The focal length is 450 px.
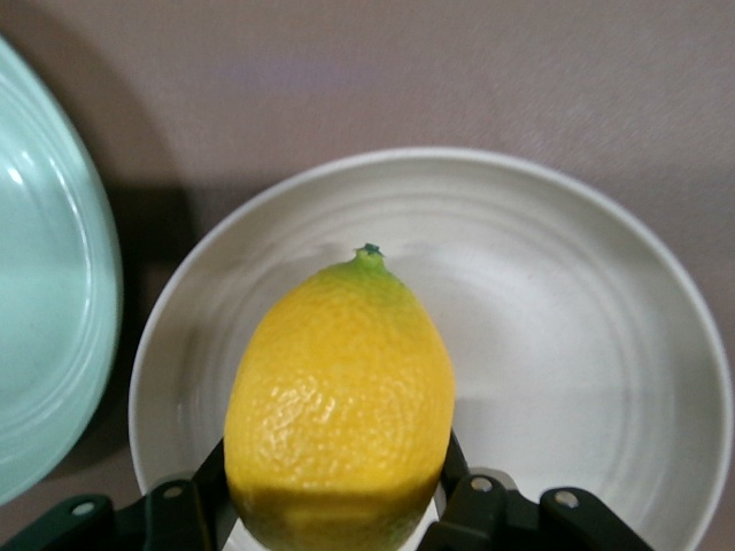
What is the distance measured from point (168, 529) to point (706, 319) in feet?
0.561

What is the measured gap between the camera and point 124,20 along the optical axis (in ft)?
0.474

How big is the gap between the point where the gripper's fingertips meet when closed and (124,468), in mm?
98

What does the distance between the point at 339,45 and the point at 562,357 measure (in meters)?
0.129

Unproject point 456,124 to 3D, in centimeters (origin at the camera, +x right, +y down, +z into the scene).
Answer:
(2.8, -5.0, 14.6)

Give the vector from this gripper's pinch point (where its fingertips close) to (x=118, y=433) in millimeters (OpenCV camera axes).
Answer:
(-94, 5, 19)

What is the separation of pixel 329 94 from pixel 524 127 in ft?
0.213

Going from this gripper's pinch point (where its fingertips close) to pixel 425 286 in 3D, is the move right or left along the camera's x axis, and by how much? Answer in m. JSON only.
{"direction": "right", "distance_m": 0.030}

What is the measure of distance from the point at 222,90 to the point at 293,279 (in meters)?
0.068

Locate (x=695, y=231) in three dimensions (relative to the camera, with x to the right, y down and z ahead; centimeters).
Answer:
(11.0, -1.6, 14.9)

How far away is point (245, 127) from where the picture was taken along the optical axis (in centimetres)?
15.0

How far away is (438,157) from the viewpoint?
139 mm

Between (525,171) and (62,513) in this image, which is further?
(525,171)

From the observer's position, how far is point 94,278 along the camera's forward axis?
0.159 m

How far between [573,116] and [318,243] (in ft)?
0.306

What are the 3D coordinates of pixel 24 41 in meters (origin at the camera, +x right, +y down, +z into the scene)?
(-0.116, -0.079, 0.148)

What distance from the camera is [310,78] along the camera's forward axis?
0.476ft

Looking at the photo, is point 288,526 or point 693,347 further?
point 693,347

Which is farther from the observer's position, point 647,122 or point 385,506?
point 647,122

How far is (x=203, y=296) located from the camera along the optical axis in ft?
0.501

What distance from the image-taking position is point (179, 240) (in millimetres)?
161

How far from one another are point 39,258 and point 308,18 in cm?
12.5

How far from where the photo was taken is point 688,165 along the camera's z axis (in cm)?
14.5

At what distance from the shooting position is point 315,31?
0.142 meters

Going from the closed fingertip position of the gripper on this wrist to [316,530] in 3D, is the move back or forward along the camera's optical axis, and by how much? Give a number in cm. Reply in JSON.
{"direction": "back", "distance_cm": 6.2}
